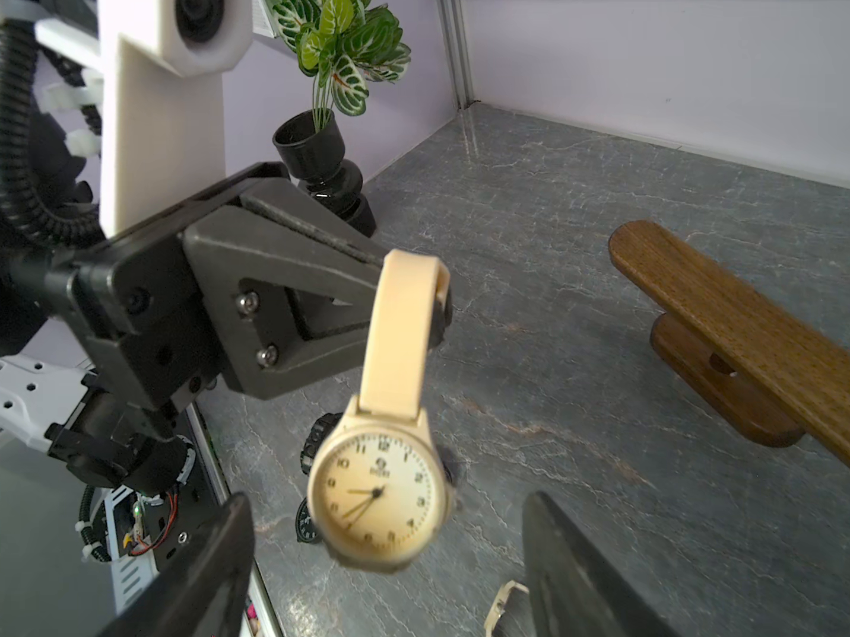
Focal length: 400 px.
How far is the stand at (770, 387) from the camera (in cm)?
29.0
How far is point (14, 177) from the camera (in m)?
0.108
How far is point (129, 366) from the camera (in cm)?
10.8
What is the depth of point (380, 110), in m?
0.751
